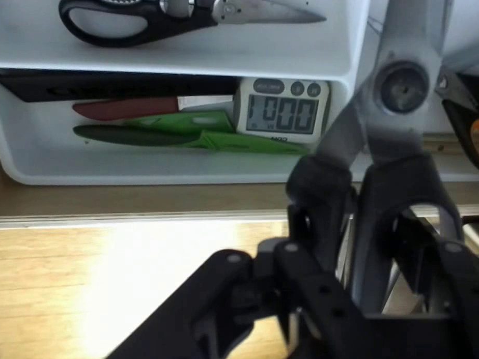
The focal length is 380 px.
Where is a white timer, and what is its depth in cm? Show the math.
Location: (280, 104)
Opposite edges: (235, 107), (325, 113)
Span in pixels = √((325 − 235)² + (113 − 107)²) = 90 px
Real span ≈ 8.2 cm
Distance from the camera = focal length × real span / span in pixels = 380 × 8.2 / 90 = 34.6 cm
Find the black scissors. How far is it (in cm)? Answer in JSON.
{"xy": [217, 16], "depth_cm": 29.5}
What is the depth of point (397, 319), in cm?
9.5
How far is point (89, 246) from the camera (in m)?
1.30
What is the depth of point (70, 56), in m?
0.28
